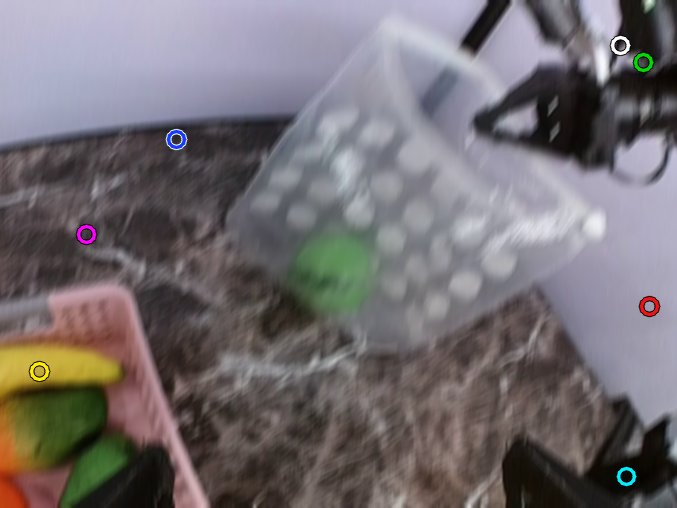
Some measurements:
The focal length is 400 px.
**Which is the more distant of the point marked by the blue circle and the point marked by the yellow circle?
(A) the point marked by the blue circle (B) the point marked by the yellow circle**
A

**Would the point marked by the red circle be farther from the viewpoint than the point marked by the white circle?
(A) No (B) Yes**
B

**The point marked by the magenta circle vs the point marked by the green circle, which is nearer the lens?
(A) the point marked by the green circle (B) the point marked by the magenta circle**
A

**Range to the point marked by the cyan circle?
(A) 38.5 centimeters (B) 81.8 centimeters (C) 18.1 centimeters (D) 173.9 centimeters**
A

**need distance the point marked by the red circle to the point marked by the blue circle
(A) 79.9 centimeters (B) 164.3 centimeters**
A

